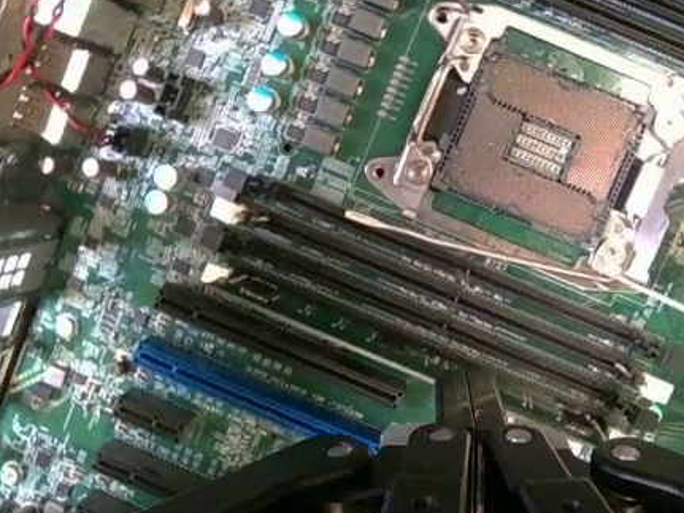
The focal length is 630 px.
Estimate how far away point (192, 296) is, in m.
0.214
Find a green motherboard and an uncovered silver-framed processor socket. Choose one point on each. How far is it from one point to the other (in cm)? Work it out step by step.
Green motherboard: at (246, 34), depth: about 21.3 cm
Uncovered silver-framed processor socket: at (538, 143), depth: about 20.9 cm
Gap across the image: about 10.6 cm
Depth gap = 21.3 - 20.9 = 0.4 cm
Straight-line distance = sqrt(gap across the image^2 + depth gap^2) = sqrt(10.6^2 + 0.4^2) = 10.6 cm
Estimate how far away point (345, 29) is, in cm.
21.0
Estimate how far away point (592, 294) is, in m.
0.211
